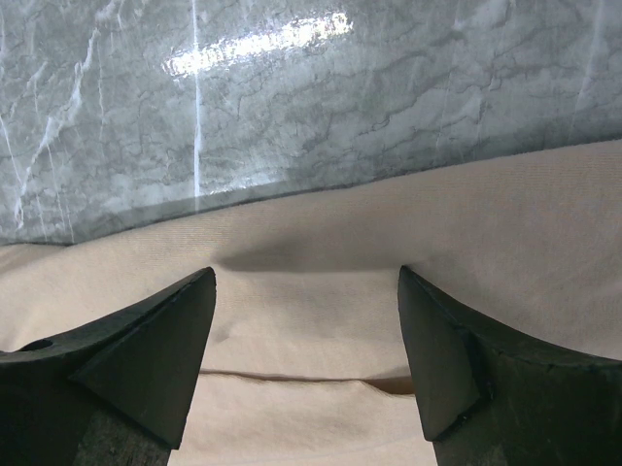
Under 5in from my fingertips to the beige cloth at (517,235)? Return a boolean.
true
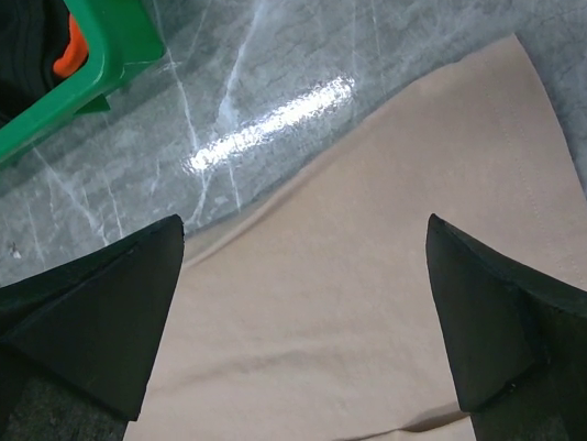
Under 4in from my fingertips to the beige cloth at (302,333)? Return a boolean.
false
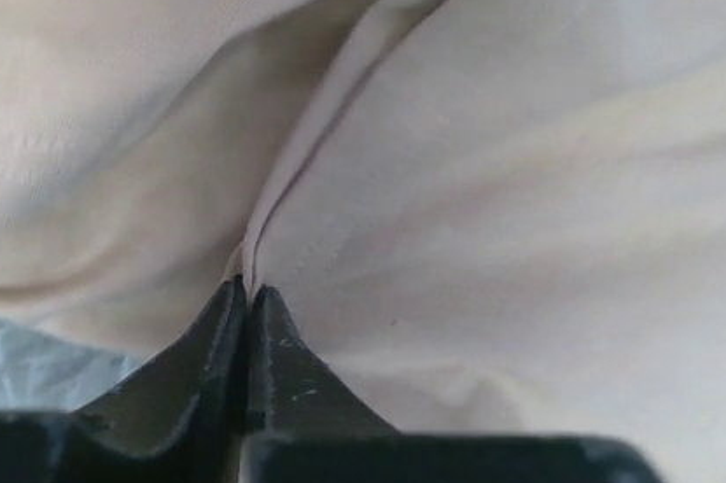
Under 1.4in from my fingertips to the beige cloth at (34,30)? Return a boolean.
false
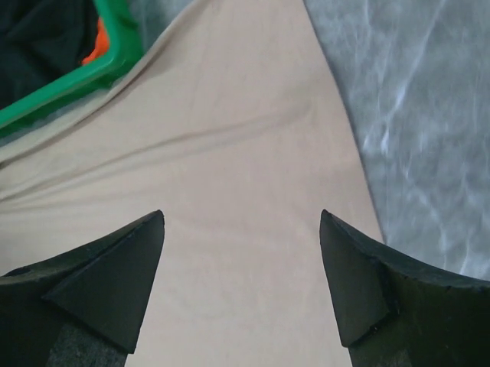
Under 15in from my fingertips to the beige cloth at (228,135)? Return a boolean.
true
